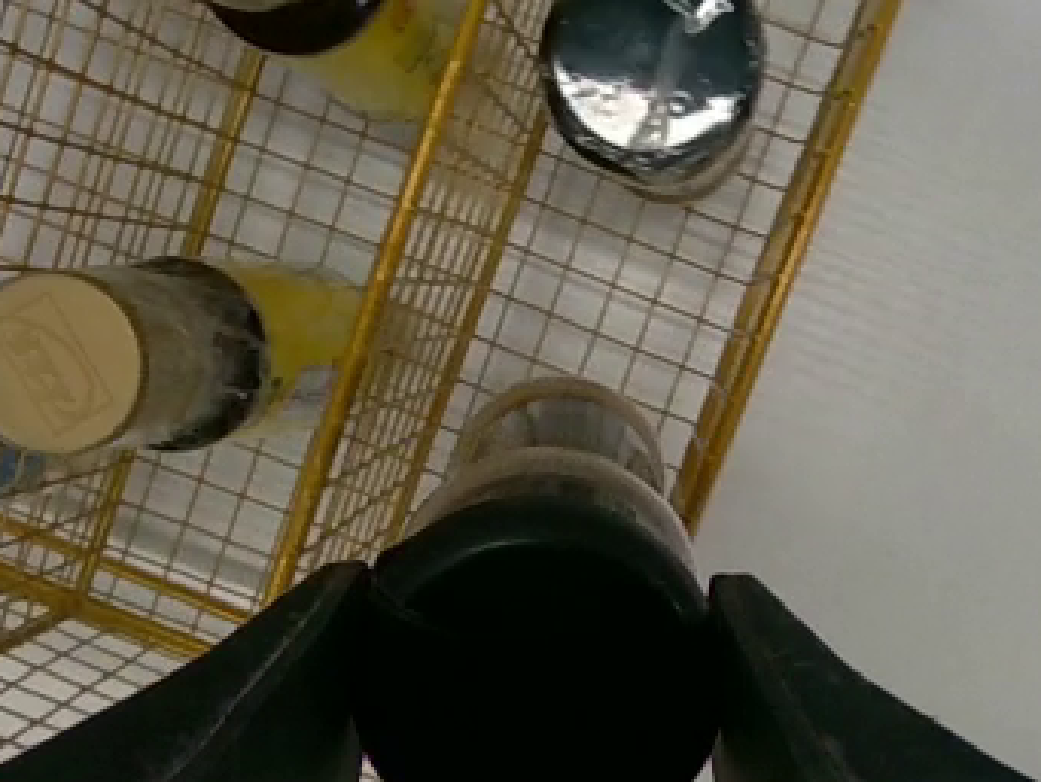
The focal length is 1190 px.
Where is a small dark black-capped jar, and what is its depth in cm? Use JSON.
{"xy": [649, 50], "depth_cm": 21.0}
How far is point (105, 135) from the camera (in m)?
0.349
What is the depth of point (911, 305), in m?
0.355
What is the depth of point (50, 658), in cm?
37.7
